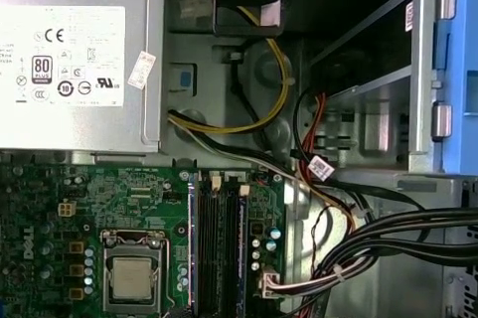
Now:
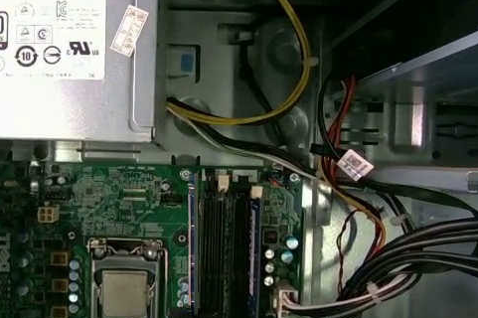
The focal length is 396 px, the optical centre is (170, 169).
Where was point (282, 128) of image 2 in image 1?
[267, 135]
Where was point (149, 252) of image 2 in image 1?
[153, 242]
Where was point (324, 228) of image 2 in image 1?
[304, 221]
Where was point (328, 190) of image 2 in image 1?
[307, 188]
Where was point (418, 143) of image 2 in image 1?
[385, 148]
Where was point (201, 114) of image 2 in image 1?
[198, 125]
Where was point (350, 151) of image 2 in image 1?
[316, 157]
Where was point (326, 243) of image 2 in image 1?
[306, 235]
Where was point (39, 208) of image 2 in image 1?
[59, 204]
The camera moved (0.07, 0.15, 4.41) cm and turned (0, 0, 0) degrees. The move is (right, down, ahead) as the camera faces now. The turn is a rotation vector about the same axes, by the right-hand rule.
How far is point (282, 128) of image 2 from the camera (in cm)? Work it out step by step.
Match in image 1: (267, 135)
Lens distortion: small
With the camera's turn undone = (267, 135) rotated by (0, 0, 0) degrees = (267, 135)
Shift in x = 267 − 282 = -15 px
Pixels from centre = 267 − 170 = 97 px
Depth = (focal length × move right − pixels from centre × move ahead) / shift = (396 × 0.07 − 97 × 4.41) / (-15) = (27.72 − 427.77) / (-15) = -400.05 / (-15) = 26.7 cm
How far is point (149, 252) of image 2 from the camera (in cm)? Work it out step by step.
Match in image 1: (153, 242)
Lens distortion: small
With the camera's turn undone = (153, 242) rotated by (0, 0, 0) degrees = (153, 242)
Shift in y = 242 − 252 = -10 px
Pixels from centre = 242 − 169 = 73 px
Depth = (focal length × move down − pixels from centre × move ahead) / shift = (396 × 0.15 − 73 × 4.41) / (-10) = (59.4 − 321.93) / (-10) = -262.53 / (-10) = 26.3 cm
